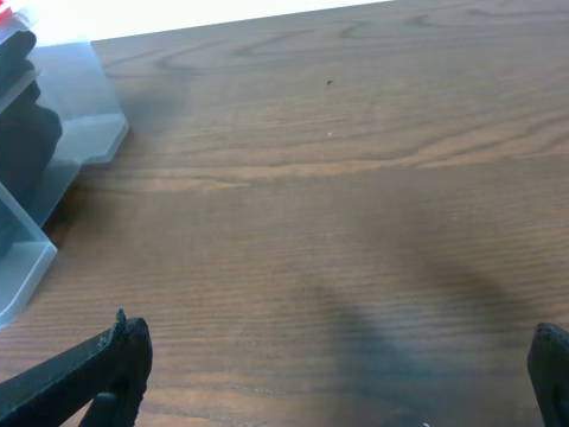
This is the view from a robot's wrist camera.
> The container at x=23, y=178 on the left side of the tool?
yes
> What distance along the pointing axis separates the jaws from the container at x=23, y=178 (centimeters)?
about 21.3 cm
